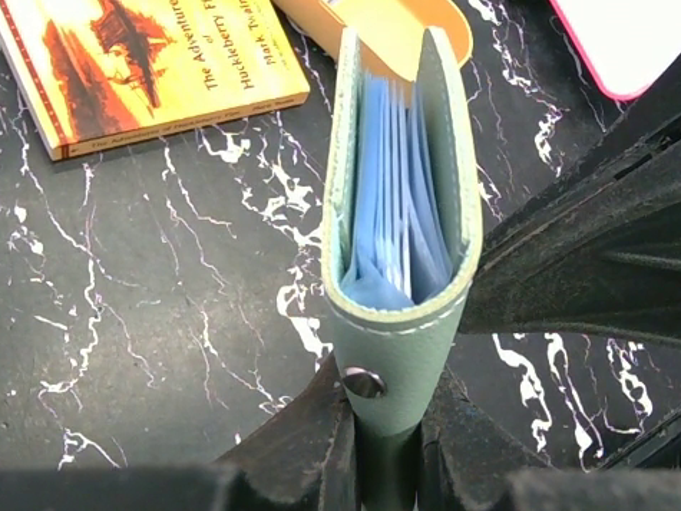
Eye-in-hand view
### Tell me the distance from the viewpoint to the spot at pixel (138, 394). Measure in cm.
36.3 cm

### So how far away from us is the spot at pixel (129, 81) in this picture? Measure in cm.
40.4 cm

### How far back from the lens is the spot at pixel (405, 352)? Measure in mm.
81 mm

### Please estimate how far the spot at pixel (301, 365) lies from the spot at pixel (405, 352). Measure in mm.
330 mm

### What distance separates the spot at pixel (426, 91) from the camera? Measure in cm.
11.6 cm

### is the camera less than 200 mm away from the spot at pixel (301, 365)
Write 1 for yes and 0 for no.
0

